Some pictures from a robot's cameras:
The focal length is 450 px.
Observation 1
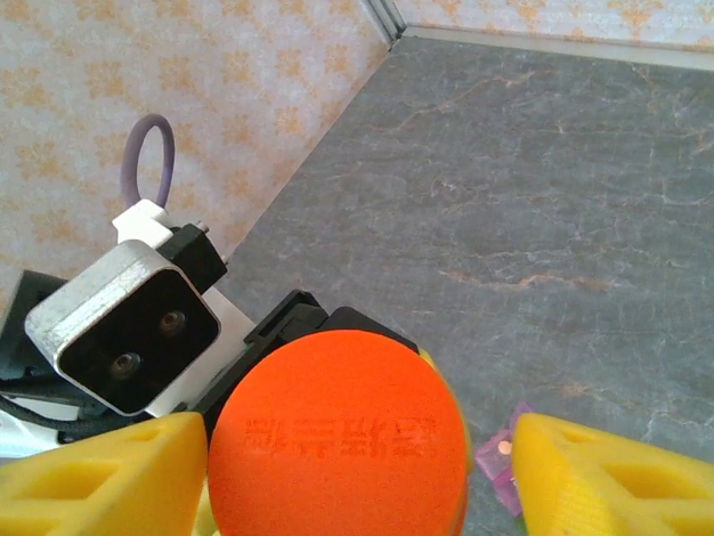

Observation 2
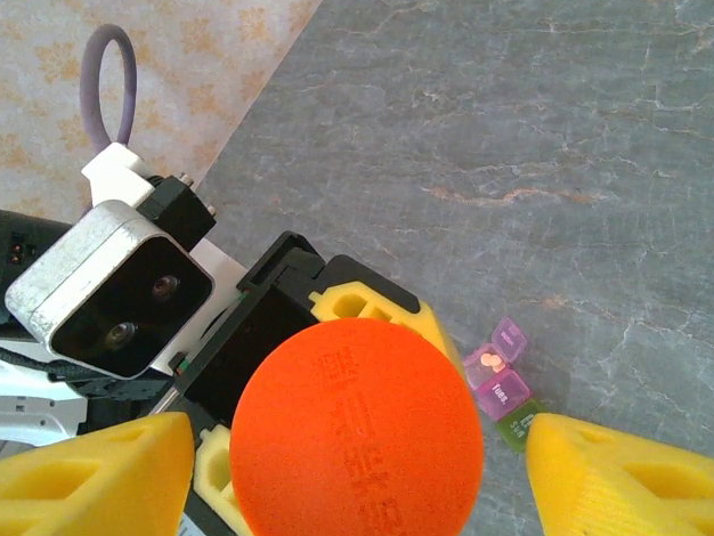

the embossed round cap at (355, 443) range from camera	8.5 centimetres
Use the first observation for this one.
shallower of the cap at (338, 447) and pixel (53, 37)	The cap at (338, 447)
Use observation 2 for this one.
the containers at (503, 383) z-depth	37.1 centimetres
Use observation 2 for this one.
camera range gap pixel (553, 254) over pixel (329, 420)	31.3 centimetres
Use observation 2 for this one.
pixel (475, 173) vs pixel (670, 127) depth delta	8.5 centimetres
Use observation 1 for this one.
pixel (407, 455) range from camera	8.2 centimetres
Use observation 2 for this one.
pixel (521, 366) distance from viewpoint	38.8 centimetres
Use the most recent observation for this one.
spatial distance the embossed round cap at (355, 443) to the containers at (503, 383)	31.7 centimetres
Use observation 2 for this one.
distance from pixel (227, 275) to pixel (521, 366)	29.8 centimetres
